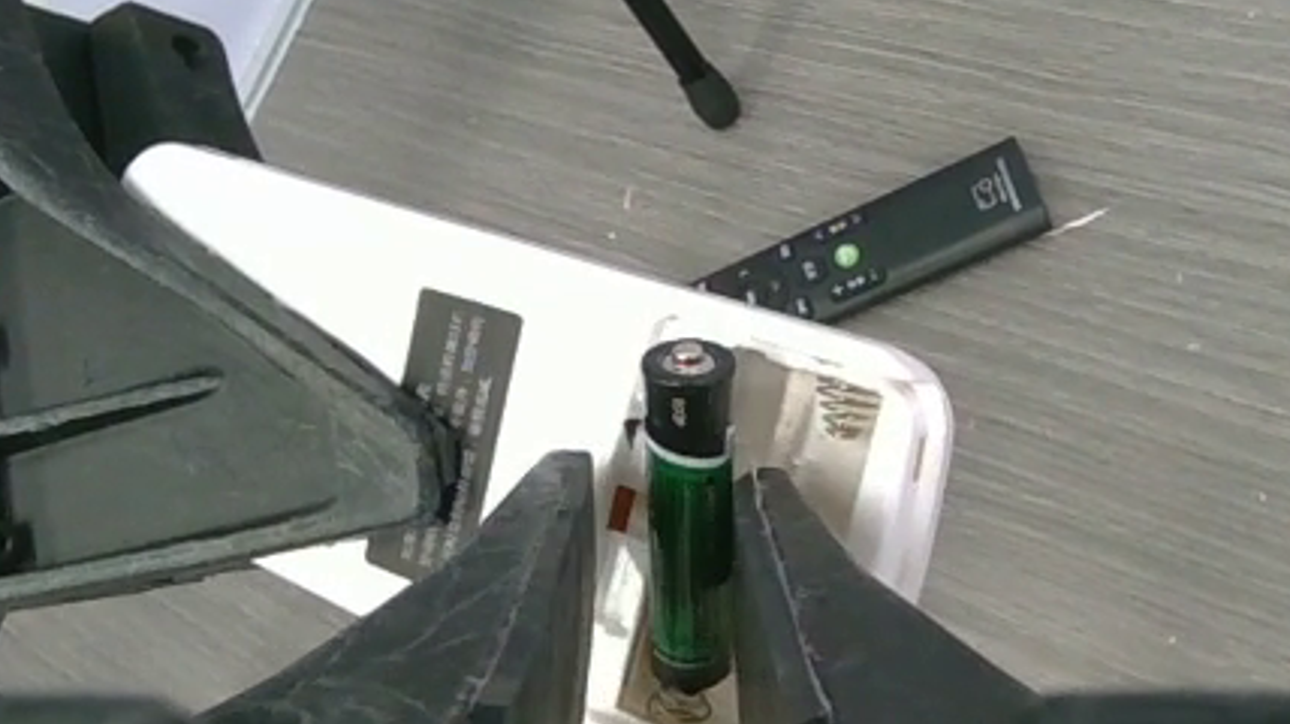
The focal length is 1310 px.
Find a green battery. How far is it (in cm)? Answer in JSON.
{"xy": [691, 366], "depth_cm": 13.8}
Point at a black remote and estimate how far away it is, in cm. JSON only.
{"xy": [956, 215], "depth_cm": 46.9}
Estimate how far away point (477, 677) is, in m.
0.087
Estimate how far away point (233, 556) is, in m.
0.170
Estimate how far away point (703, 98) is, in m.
0.531
